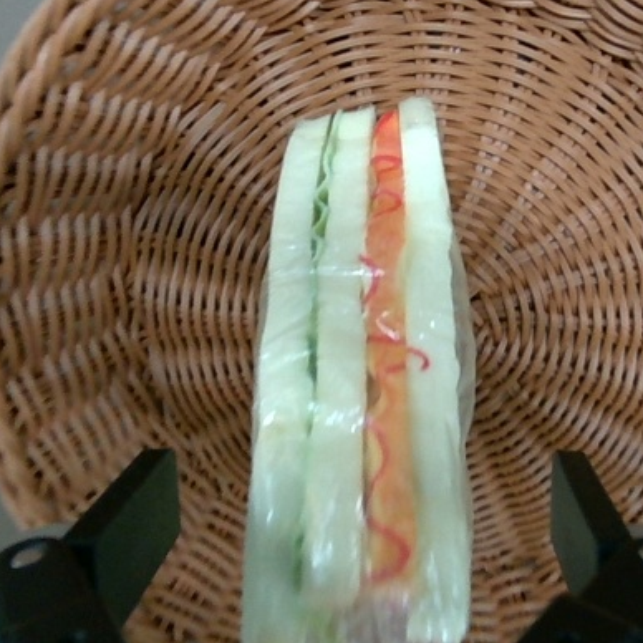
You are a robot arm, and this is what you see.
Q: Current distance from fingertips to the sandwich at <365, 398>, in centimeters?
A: 2.4
